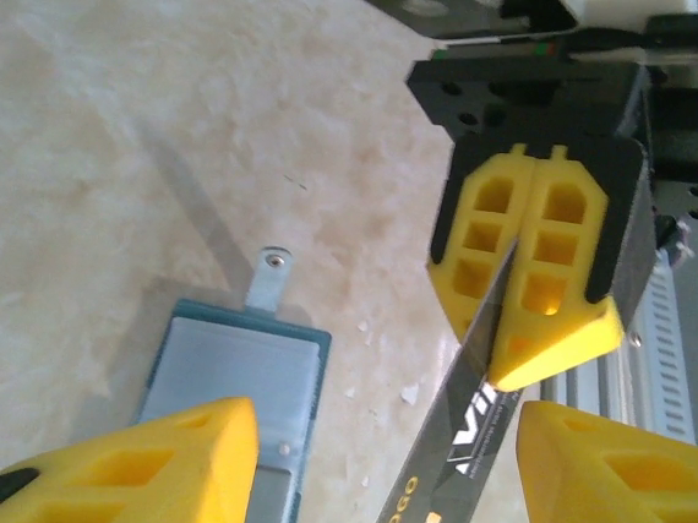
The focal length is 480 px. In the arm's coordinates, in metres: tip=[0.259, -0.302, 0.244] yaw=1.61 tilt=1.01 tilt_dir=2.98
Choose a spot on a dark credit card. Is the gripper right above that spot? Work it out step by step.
Dark credit card: at (456, 447)
Spot straight below the gripper: (273, 489)
Gap right in the picture ≈ 0.027 m
Gap up in the picture ≈ 0.000 m
Picture right, in the arm's axes = (cos(yaw), sin(yaw)) = (cos(1.61), sin(1.61)) = (-0.039, 0.999)
Picture up, in the arm's axes = (-sin(yaw), cos(yaw)) = (-0.999, -0.039)
Move = gap right × picture right + gap up × picture up = 0.027 × (-0.039, 0.999) + 0.000 × (-0.999, -0.039) = (-0.001, 0.027) m
Target = tip + move = (0.259, -0.302) + (-0.001, 0.027) = (0.258, -0.275) m
Distance to move = √((-0.001)² + 0.027²) = 0.027 m
Lined up (within 0.02 m)? 0.027 ≥ 0.02, so no
